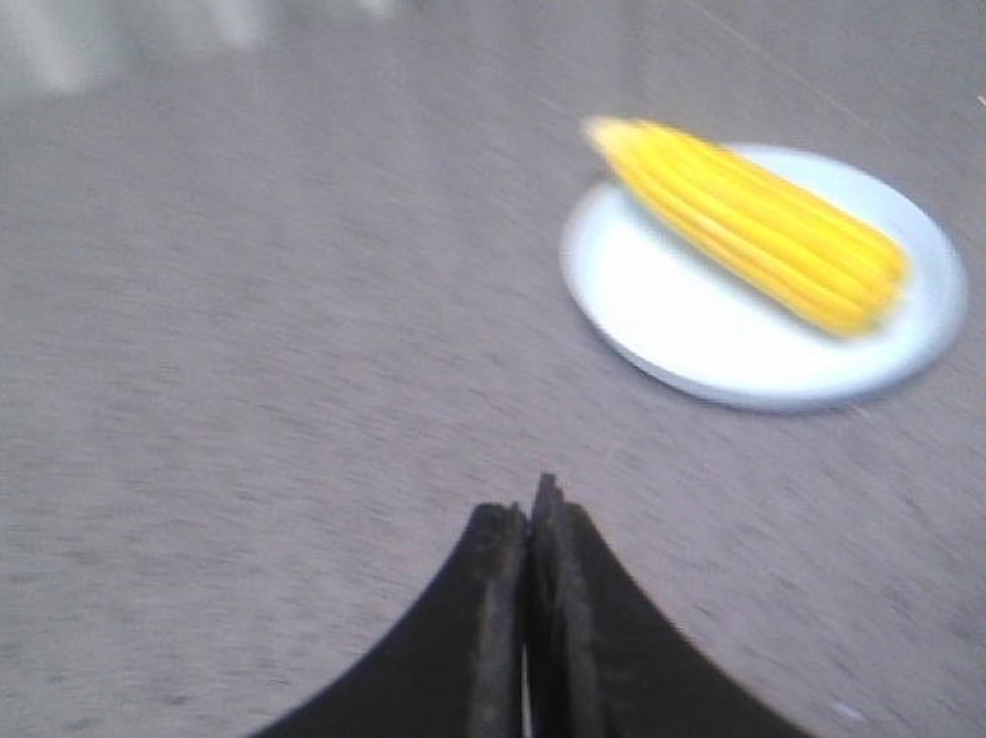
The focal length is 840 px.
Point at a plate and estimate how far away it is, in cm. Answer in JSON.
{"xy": [678, 315], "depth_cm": 41.8}
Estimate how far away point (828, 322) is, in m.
0.39
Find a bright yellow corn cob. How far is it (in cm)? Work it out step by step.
Position in the image: (766, 229)
Endpoints: (713, 257), (763, 169)
Span in the image = √((763 - 713)² + (257 - 169)²) = 101 px
Real span ≈ 4.9 cm
Distance = focal length · real span / span in the image = 840 · 4.9 / 101 = 40.8 cm
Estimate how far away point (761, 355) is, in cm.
39.5
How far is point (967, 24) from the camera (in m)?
0.62
